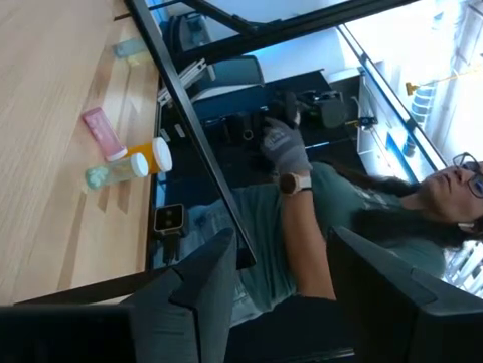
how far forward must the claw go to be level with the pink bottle About 298 millimeters.
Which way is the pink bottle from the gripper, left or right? Left.
